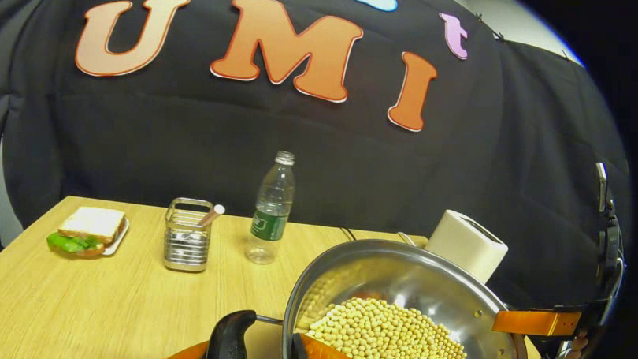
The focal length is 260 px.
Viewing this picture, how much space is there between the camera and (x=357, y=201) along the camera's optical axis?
800 millimetres

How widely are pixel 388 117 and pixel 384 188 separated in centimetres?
25.6

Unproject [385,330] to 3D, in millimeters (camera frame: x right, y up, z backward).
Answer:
(78, -160, -203)

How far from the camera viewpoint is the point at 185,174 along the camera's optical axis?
0.604 m

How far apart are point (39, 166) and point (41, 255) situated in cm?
48.6

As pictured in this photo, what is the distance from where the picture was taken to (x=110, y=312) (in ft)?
0.643

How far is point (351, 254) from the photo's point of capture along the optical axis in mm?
230

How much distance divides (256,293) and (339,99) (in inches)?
22.35

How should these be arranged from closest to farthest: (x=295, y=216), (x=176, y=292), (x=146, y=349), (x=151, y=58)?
(x=146, y=349)
(x=176, y=292)
(x=151, y=58)
(x=295, y=216)

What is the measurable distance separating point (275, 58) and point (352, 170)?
0.409m

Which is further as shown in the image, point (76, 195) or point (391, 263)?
point (76, 195)

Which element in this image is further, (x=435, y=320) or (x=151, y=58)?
(x=151, y=58)

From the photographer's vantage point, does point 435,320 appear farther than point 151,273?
No

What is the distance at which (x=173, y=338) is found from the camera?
0.687 ft

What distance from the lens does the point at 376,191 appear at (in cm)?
80.6

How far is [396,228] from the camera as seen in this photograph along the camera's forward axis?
0.905m

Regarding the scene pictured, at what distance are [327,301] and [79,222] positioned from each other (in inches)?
16.93

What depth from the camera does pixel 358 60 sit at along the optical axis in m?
0.637

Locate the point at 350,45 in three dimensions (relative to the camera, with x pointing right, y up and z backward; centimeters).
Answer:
(11.4, 42.4, -61.2)

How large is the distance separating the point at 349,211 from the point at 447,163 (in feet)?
1.446

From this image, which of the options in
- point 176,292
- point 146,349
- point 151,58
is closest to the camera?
point 146,349

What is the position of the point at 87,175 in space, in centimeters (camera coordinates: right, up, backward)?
(-66.7, 4.9, -51.4)

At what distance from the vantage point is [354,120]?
692mm
